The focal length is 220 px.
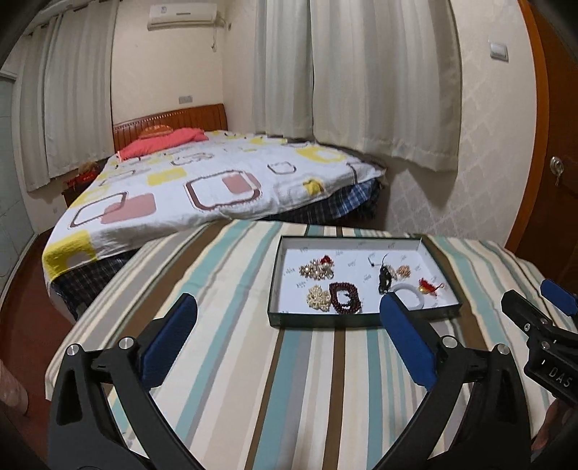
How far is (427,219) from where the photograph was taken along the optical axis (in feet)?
3.097

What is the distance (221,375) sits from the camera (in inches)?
9.51

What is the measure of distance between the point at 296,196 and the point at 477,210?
31.49 inches

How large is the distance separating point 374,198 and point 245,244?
86.2cm

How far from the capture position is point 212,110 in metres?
2.306

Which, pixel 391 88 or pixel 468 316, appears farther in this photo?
pixel 391 88

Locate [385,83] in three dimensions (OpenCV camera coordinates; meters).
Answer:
(0.439, -0.684, 0.779)

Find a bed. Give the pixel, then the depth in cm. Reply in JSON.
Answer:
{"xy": [202, 180], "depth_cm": 77.1}

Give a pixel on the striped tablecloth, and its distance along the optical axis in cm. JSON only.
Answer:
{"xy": [253, 379], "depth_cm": 24.0}

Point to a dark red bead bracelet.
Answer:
(345, 297)

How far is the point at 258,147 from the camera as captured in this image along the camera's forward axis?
131.6 cm

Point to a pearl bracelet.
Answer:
(318, 297)

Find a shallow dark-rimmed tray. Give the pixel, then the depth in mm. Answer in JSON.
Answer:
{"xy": [324, 322], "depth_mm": 302}

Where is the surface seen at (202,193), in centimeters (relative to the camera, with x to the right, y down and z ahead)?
(-29.7, -13.7, 71.3)

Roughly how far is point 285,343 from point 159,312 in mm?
226

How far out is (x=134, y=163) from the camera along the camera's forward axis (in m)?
1.320

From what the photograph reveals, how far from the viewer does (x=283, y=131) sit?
1413mm

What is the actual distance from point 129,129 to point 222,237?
2.336 metres

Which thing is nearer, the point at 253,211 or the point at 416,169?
the point at 253,211

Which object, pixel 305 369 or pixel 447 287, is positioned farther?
pixel 447 287

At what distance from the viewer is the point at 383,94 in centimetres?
80.9

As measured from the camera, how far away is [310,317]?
29.7 centimetres

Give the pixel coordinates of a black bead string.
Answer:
(384,278)
